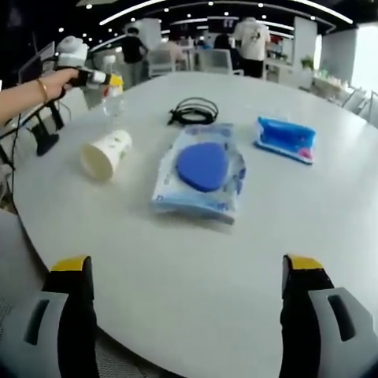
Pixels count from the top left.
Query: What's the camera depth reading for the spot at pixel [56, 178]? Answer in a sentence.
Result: The distance between the lens and the spot at pixel [56, 178] is 27.6cm.
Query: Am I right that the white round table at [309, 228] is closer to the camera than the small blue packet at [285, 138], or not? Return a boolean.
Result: True
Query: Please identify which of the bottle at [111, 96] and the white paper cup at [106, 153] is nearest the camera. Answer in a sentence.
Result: The bottle at [111, 96] and the white paper cup at [106, 153] differ in depth, and the closer of them is the white paper cup.
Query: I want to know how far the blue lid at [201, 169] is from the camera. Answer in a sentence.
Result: The distance between the camera and the blue lid at [201, 169] comes out to 24.4cm.
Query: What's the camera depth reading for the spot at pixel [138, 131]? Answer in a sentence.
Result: Along the camera's viewing axis, the spot at pixel [138, 131] is 36.2cm out.
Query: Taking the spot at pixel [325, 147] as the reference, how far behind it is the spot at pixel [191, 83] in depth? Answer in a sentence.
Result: The front-to-back separation from the spot at pixel [325, 147] back to the spot at pixel [191, 83] is 36.8cm.
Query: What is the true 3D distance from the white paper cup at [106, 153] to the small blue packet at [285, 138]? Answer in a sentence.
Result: As the crow flies, the white paper cup at [106, 153] to the small blue packet at [285, 138] is 33.0cm.
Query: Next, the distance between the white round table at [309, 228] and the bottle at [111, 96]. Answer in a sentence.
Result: A string stretched from the white round table at [309, 228] to the bottle at [111, 96] would measure 48.6cm.
